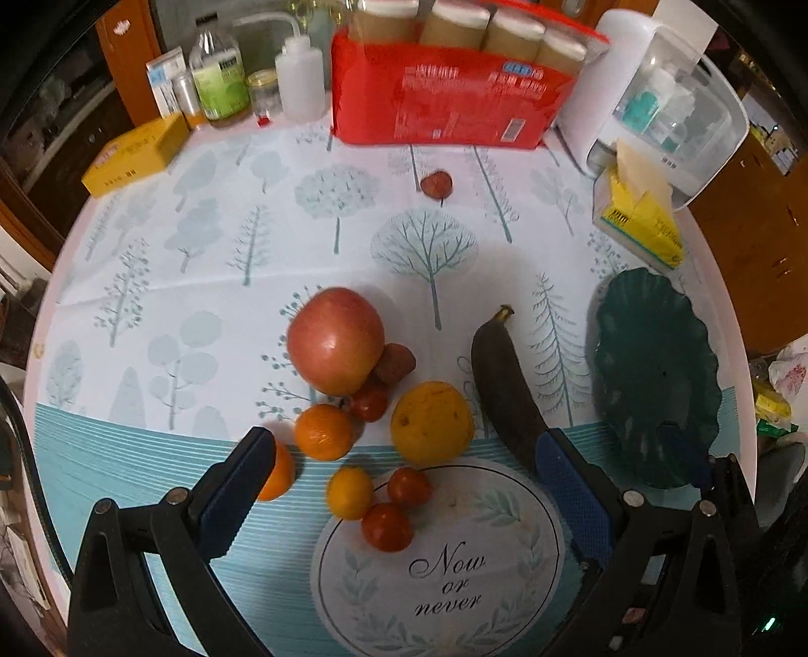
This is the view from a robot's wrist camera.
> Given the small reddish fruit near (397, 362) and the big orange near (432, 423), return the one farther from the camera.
the small reddish fruit
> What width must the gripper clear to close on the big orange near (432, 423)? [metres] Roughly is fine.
0.05 m
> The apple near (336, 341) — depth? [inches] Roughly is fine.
7 in
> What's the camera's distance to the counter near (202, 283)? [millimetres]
242 mm
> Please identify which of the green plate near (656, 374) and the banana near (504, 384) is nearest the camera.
the banana
